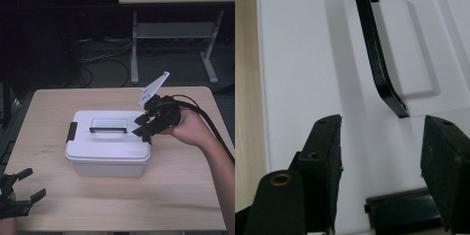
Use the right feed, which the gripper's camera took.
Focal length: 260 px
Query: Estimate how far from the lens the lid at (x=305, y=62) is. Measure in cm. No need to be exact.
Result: I'd say 18 cm.
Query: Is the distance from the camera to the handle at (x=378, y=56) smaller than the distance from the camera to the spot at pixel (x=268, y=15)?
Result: yes
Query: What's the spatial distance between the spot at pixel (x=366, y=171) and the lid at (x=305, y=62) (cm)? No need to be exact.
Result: I get 8 cm.
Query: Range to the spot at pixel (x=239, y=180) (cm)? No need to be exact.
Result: The spot at pixel (x=239, y=180) sits about 29 cm away.
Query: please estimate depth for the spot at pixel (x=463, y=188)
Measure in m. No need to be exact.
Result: I'd estimate 0.07 m.
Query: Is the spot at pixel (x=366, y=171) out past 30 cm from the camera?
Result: no
